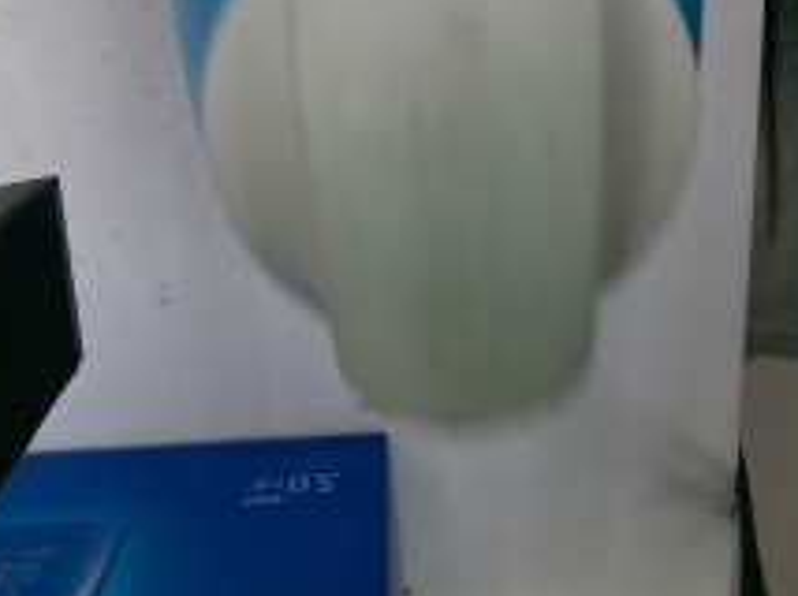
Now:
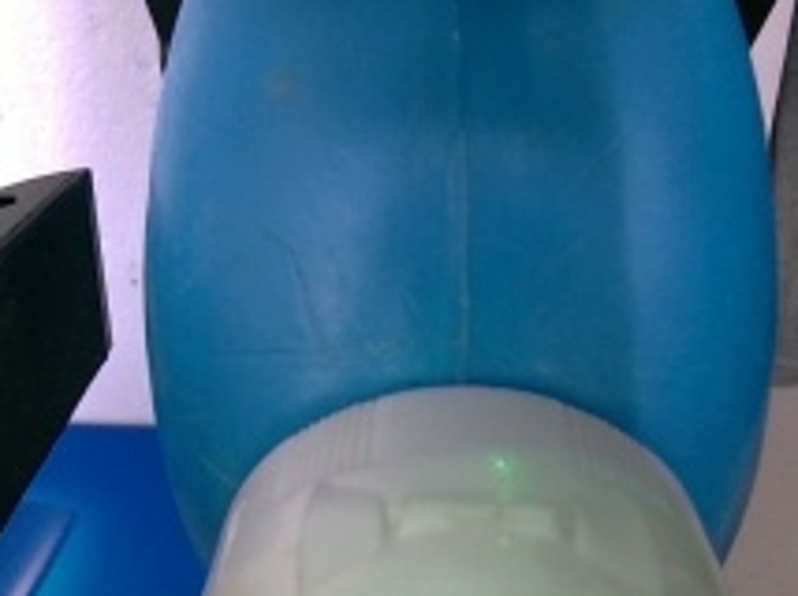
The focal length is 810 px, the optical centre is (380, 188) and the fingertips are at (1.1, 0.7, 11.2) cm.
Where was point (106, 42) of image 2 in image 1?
[118, 74]
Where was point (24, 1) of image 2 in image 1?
[39, 44]
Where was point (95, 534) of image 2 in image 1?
[145, 546]
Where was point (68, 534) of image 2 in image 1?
[120, 548]
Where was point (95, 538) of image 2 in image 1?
[146, 550]
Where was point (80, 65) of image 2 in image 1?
[96, 99]
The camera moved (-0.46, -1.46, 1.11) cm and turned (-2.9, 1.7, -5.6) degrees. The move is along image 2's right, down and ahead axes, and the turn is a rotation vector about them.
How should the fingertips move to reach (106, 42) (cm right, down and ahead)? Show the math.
Same point in image 1: (118, 74)
Lens distortion: small
Corrected for the turn = (118, 74) rotated by (2.9, -1.7, 5.6) degrees = (103, 4)
Shift in y = 4 - 42 = -38 px
Pixels from centre = 4 - 188 = -184 px
Depth = (focal length * move down - pixels from centre * move ahead) / shift = (810 * (-1.46) - (-184) * 1.11) / (-38) = (-1182.6 - (-204.24)) / (-38) = -978.36 / (-38) = 25.7 cm
Right of the camera = (x - centre x) * depth / focal length = (106 - 380) * 25.7 / 810 = -8.7 cm
Down from the camera = (y - centre y) * depth / focal length = (42 - 188) * 25.7 / 810 = -4.6 cm
From the fingertips = (right, down, depth) - fingertips = (-8.7, -4.6, 25.7) - (1.1, 0.7, 11.2) = (-9.8, -5.3, 14.5) cm
Between the fingers? no
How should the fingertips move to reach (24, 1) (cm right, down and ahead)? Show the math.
Same point in image 1: (39, 44)
Lens distortion: small
Corrected for the turn = (39, 44) rotated by (2.9, -1.7, 5.6) degrees = (24, -36)
Shift in y = -36 - 1 = -37 px
Pixels from centre = -36 - 188 = -224 px
Depth = (focal length * move down - pixels from centre * move ahead) / shift = (810 * (-1.46) - (-224) * 1.11) / (-37) = (-1182.6 - (-248.64)) / (-37) = -933.96 / (-37) = 25.2 cm
Right of the camera = (x - centre x) * depth / focal length = (24 - 380) * 25.2 / 810 = -11.1 cm
Down from the camera = (y - centre y) * depth / focal length = (1 - 188) * 25.2 / 810 = -5.8 cm
From the fingertips = (right, down, depth) - fingertips = (-11.1, -5.8, 25.2) - (1.1, 0.7, 11.2) = (-12.2, -6.5, 14.0) cm
Between the fingers? no
